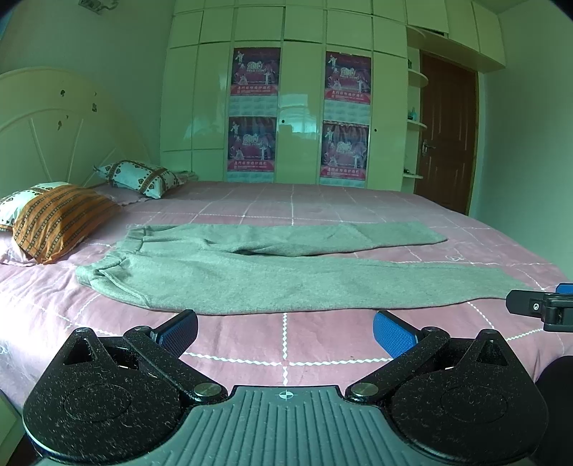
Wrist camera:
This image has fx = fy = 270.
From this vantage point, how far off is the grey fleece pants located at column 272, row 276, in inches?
18 inches.

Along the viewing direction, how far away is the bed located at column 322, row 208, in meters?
0.96 meters.

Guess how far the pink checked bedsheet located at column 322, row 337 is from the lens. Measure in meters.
0.31 meters.

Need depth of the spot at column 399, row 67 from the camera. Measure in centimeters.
176 centimeters.

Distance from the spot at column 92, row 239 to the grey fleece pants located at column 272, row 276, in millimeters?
524 millimeters.

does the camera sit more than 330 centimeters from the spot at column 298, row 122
No.

